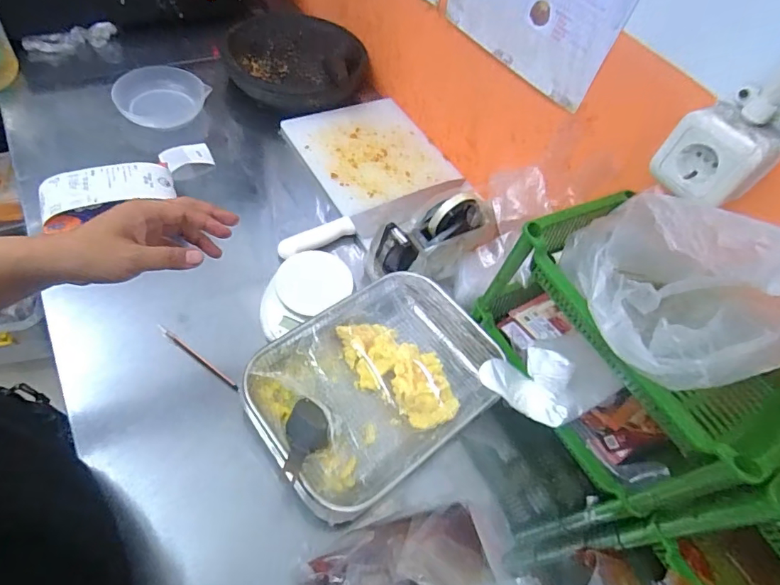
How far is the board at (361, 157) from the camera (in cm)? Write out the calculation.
Opposite edges: (282, 122), (462, 180)
True size across the line of sight ≈ 35.5 cm
Apparent size = √((462 − 282)² + (180 − 122)²) = 189 px
Focal length ≈ 470 px
Depth = focal length × true size / apparent size = 470 × 35.5 / 189 = 88.3 cm
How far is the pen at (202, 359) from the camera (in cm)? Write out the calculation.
Opposite edges: (161, 330), (238, 390)
True size across the line of sight ≈ 12.6 cm
Apparent size = √((238 − 161)² + (390 − 330)²) = 98 px
Depth = focal length × true size / apparent size = 470 × 12.6 / 98 = 60.4 cm
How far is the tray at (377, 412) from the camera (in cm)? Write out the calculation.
Opposite edges: (276, 462), (458, 305)
True size across the line of sight ≈ 29.6 cm
Apparent size = √((458 − 276)² + (462 − 305)²) = 240 px
Depth = focal length × true size / apparent size = 470 × 29.6 / 240 = 58.0 cm
